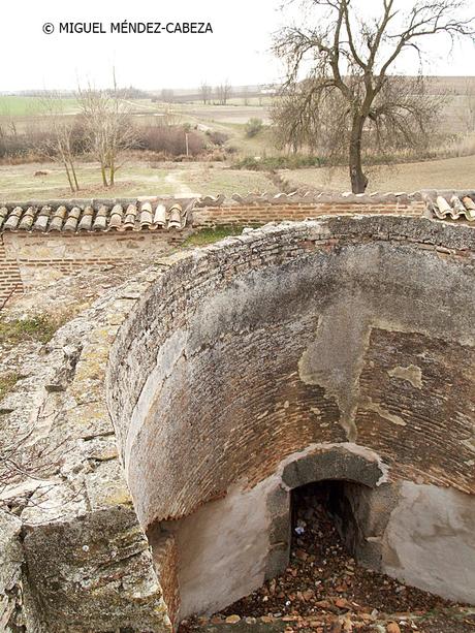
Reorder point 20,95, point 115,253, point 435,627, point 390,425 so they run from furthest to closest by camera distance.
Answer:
point 20,95 > point 115,253 > point 390,425 > point 435,627

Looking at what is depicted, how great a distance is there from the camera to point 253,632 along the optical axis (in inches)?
214

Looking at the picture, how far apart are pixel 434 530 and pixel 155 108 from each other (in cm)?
5078

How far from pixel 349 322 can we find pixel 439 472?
2174 mm

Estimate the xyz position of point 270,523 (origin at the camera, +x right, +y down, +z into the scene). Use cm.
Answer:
(43, 273, 707)

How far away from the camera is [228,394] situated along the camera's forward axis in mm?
5809

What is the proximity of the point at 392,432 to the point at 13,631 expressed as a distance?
5597 millimetres

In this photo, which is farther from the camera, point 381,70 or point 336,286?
point 381,70

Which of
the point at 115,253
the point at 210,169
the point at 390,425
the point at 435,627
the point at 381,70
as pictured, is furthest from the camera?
the point at 210,169

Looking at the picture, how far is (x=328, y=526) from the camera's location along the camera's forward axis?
816 centimetres

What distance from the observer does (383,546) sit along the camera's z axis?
7238 mm

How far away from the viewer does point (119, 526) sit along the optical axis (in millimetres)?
2369

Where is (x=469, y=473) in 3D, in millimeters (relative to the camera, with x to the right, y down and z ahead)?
(2767, 1874, 6379)

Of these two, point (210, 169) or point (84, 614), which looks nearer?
point (84, 614)

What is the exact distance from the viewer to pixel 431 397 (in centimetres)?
643

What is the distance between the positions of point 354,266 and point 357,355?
1.12 metres

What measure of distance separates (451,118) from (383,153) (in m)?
29.2

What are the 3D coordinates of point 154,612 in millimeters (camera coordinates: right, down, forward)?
(-361, 1288, 2322)

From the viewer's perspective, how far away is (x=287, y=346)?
6352 millimetres

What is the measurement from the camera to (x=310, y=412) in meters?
6.91

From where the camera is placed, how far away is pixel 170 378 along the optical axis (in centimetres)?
478

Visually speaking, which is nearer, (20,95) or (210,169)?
(210,169)

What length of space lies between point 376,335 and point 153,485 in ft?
11.2
